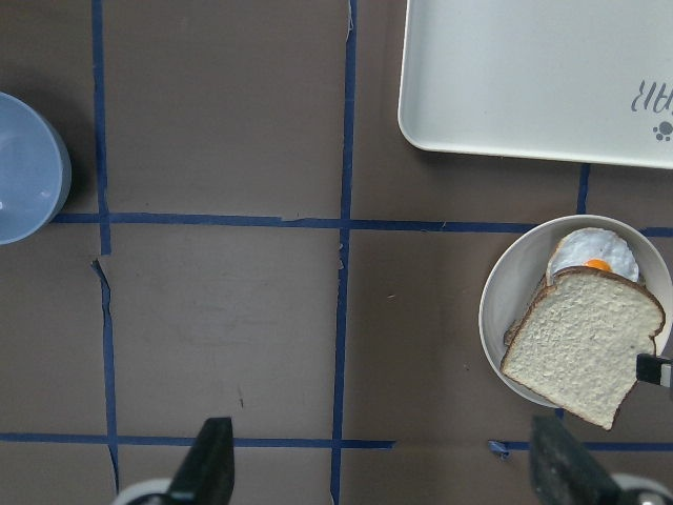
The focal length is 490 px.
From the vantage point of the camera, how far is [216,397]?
20.25 inches

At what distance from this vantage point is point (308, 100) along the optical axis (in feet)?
1.551

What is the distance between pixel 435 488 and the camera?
537 millimetres

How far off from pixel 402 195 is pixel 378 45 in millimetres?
144

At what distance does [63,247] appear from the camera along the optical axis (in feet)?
1.599

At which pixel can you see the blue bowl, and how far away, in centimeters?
[26,168], 46.9 centimeters

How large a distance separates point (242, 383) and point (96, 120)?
29.9 centimetres

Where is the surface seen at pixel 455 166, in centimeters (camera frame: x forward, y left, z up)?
(48.6, -11.6, 8.7)

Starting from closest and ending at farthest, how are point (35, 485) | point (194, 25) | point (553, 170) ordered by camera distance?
1. point (194, 25)
2. point (553, 170)
3. point (35, 485)

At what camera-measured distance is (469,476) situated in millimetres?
536

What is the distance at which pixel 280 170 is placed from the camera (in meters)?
0.482

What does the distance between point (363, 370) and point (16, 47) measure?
46.3 cm

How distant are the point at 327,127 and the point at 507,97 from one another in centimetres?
17.8

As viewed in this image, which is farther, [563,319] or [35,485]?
[35,485]

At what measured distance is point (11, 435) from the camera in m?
0.514

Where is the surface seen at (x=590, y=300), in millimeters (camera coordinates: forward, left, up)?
(465, -239, -44)

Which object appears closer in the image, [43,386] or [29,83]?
[29,83]

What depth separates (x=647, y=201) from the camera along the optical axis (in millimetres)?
498
